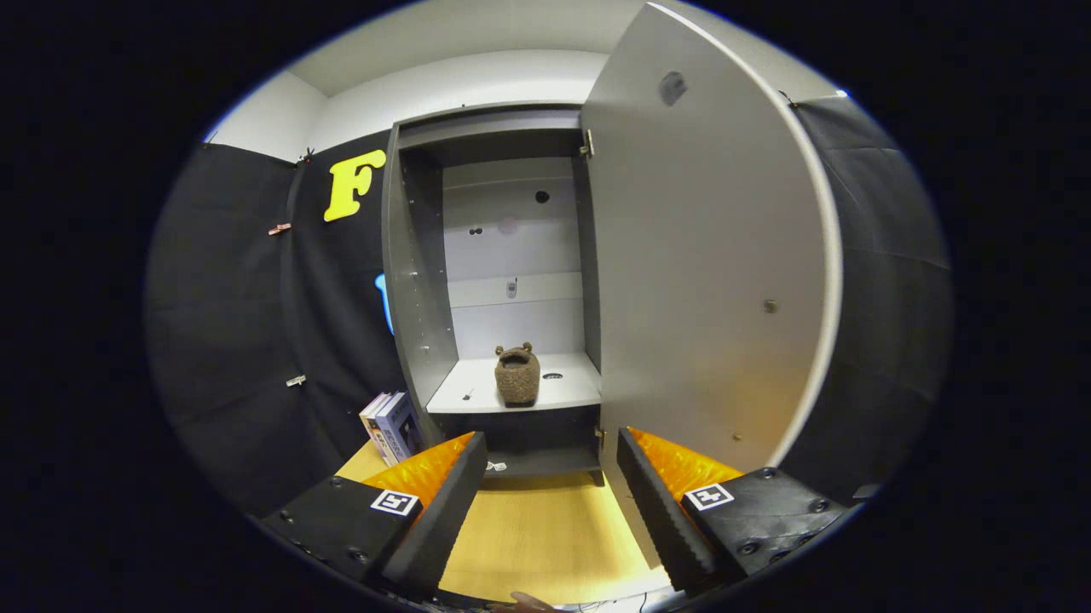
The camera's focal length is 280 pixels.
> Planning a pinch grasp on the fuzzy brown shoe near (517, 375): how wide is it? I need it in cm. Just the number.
7.9
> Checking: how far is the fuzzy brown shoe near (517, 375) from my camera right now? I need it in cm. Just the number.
46.6
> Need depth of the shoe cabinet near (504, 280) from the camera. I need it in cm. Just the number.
69.0
